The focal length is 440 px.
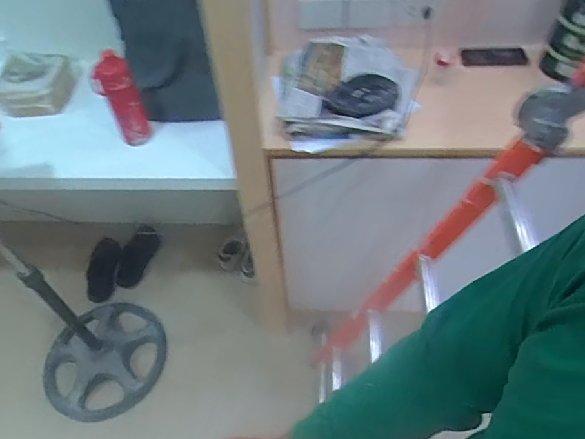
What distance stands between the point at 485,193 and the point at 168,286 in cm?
117.2

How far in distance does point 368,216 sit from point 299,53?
43.7 centimetres

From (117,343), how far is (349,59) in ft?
3.801

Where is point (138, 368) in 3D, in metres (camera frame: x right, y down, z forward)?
(-0.512, 0.494, 1.468)

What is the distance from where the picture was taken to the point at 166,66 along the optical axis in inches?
42.70

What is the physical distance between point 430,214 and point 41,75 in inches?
39.45

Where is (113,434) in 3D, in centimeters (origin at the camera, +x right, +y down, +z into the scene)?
(-55.4, 66.5, 136.5)

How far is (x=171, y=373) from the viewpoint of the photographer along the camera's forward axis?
147.5 centimetres

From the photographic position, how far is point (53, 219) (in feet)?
5.550

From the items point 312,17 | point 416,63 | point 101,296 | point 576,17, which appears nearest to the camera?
point 576,17

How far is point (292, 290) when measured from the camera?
1.349m

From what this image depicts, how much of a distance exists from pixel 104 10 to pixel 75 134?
0.292 m

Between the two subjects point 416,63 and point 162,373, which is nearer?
point 416,63

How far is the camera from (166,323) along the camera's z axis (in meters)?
1.534

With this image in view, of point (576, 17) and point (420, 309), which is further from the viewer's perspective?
point (420, 309)

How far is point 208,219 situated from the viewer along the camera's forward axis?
1.727 m

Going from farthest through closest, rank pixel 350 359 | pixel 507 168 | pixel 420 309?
pixel 420 309, pixel 350 359, pixel 507 168

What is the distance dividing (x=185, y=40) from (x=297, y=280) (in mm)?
705

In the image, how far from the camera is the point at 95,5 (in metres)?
1.004

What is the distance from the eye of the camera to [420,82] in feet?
3.242

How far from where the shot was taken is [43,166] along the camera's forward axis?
1.023m

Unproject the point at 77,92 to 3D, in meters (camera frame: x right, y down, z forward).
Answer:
(-0.576, -0.340, 1.185)

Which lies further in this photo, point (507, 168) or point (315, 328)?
point (315, 328)
